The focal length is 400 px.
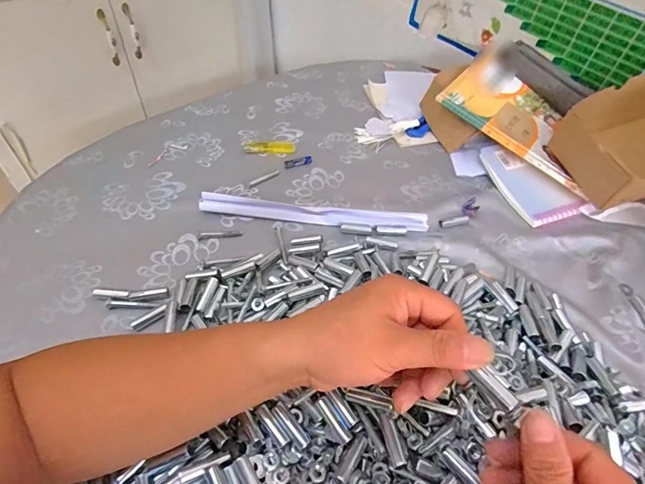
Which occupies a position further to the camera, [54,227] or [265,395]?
[54,227]

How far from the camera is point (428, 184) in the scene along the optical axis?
1.910ft

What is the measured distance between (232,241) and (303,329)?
0.855 feet

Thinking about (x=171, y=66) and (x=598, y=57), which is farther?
(x=171, y=66)

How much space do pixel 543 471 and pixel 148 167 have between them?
0.565 metres

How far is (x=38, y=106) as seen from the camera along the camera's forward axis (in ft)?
3.372

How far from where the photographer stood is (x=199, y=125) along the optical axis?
2.109ft

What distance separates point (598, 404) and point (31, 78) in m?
1.292

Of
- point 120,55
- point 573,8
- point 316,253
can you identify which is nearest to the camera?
point 316,253

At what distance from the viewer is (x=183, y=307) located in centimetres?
41.7

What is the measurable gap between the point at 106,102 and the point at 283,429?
45.39 inches

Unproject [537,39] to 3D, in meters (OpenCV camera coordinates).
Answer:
(0.373, -0.350, 0.688)

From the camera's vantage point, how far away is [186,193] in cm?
54.1

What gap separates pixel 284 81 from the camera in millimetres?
757

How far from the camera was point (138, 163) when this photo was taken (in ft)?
1.893

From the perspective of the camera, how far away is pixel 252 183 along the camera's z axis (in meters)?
0.562

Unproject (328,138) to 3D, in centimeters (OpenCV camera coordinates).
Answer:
(1.1, -16.8, 64.6)

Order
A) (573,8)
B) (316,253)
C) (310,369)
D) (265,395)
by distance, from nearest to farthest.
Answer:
(310,369) < (265,395) < (316,253) < (573,8)

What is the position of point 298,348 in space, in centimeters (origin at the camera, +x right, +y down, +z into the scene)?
(-1.6, 6.9, 25.5)

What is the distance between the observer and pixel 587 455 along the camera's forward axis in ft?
0.723

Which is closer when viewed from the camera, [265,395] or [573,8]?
[265,395]

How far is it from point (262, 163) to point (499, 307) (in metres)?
0.376

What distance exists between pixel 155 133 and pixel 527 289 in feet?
1.865
